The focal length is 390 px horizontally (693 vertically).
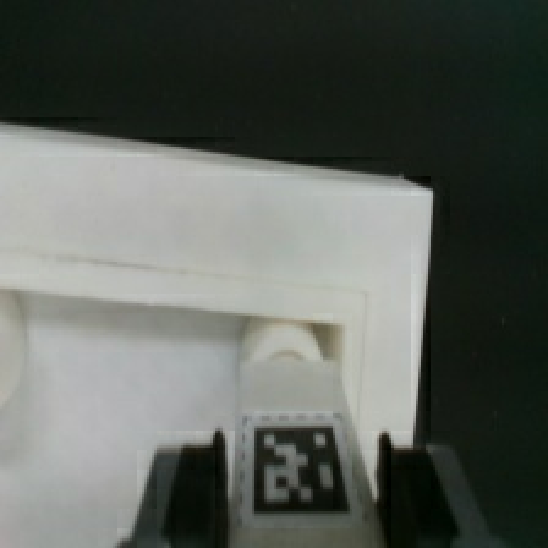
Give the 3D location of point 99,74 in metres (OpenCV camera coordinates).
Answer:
(-0.065, -0.040, 0.141)

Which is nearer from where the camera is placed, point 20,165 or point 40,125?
point 20,165

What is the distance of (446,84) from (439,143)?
1.3cm

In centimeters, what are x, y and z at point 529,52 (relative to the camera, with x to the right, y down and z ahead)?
(9.8, -4.8, 15.1)

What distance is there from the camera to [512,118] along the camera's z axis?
15.4 cm

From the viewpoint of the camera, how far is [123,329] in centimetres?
15.1

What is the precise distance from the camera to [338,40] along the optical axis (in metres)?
0.145

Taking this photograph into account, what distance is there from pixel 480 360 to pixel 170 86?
141 mm

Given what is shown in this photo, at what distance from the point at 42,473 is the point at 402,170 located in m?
0.160

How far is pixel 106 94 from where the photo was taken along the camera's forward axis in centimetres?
14.1

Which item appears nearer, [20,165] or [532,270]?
[20,165]

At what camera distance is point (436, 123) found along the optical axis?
0.498 feet

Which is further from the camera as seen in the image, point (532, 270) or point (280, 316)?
point (532, 270)

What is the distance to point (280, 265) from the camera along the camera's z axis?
0.409 ft

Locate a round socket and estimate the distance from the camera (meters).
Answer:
[289,346], 0.129 meters

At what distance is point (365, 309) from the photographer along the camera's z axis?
12.8 cm

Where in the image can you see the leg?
(297, 466)

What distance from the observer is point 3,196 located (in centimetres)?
11.8

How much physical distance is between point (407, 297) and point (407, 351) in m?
0.011
